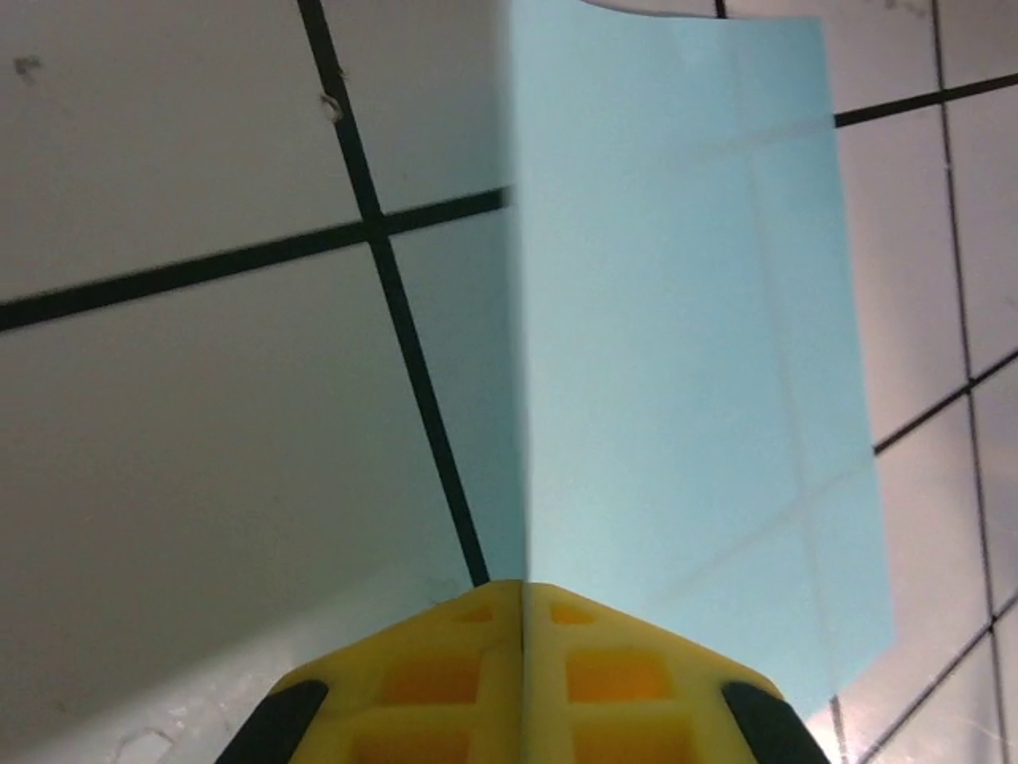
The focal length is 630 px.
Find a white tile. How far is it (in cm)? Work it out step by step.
Location: (893, 158)
Opposite edges: (888, 118), (920, 410)
Apparent size = √((920 - 888)² + (410 - 118)²) = 294 px
Actual size ≈ 9.4 cm
Distance = focal length · actual size / apparent size = 630 · 9.4 / 294 = 20.1 cm
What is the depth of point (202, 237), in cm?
9.7
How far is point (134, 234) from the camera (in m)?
0.093
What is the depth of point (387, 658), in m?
0.070
